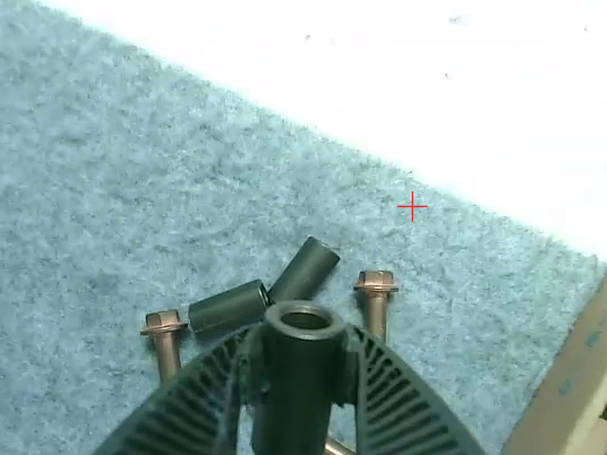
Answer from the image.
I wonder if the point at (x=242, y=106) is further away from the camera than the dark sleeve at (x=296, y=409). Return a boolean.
True
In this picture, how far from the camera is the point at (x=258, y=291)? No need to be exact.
~22 centimetres
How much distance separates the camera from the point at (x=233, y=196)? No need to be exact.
~25 centimetres
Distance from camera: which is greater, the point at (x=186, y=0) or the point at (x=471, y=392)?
The point at (x=186, y=0)
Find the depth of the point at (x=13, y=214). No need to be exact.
~26 centimetres
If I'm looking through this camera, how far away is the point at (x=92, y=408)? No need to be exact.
~24 centimetres
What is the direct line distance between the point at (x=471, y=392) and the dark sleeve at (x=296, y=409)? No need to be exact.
~13 centimetres
